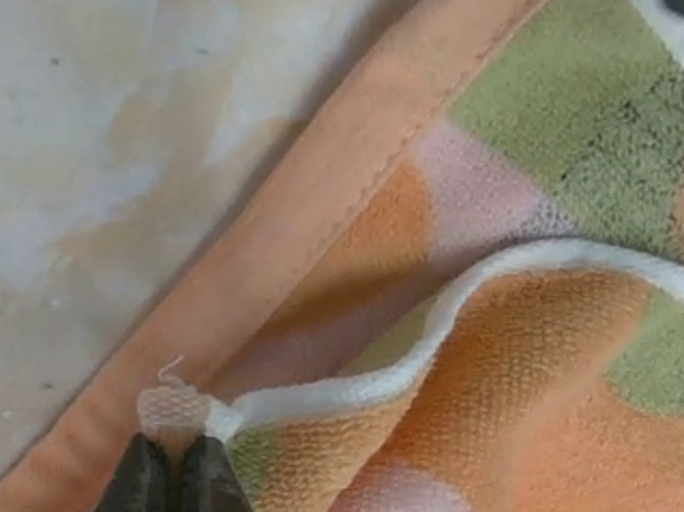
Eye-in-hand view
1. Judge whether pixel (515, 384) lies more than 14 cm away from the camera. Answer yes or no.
Yes
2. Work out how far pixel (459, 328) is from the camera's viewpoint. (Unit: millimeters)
176
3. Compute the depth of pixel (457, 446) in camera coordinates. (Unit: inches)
7.2
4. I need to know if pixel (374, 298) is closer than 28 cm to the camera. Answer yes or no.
Yes
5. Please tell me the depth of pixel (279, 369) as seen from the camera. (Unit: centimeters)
17.1
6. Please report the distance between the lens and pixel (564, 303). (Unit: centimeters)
18.2
